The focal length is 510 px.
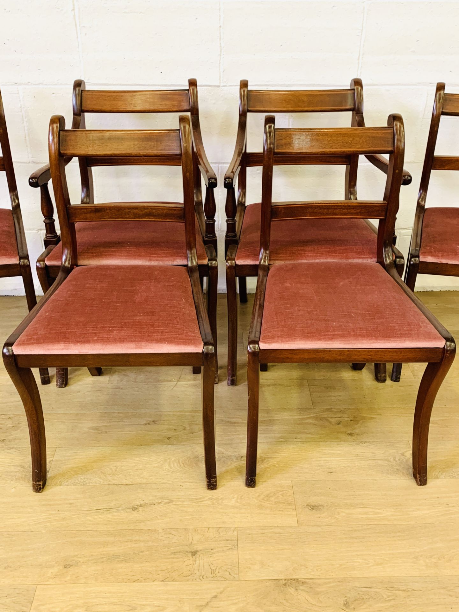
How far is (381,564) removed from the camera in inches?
47.9

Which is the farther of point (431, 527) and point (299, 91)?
point (299, 91)

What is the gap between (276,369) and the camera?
6.36 ft

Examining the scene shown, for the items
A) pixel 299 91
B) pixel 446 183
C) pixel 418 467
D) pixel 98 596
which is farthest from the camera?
pixel 446 183

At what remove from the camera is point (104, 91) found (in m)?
1.87

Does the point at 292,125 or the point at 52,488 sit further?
the point at 292,125

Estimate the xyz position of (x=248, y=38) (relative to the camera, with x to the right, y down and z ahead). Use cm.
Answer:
(7, -105, 200)

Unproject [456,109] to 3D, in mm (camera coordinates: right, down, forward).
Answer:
(789, -684, 1781)

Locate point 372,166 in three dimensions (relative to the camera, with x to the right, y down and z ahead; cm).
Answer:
(63, -61, 224)

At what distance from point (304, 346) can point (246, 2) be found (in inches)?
56.5

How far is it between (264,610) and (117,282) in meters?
0.89

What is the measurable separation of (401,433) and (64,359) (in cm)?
105

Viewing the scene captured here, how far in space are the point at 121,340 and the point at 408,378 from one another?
113 centimetres

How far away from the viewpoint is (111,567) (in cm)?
121

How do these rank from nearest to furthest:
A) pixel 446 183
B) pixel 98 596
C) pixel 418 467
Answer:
pixel 98 596 < pixel 418 467 < pixel 446 183

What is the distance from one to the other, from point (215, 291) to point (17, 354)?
0.66 metres

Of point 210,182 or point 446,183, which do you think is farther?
point 446,183

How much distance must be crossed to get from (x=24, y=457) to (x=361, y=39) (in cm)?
194

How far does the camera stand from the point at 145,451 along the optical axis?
5.10ft

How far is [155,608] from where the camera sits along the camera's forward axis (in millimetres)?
1132

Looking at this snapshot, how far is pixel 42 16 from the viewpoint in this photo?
1.95 meters

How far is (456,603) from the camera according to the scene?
1.13 metres

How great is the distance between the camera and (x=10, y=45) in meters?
1.99
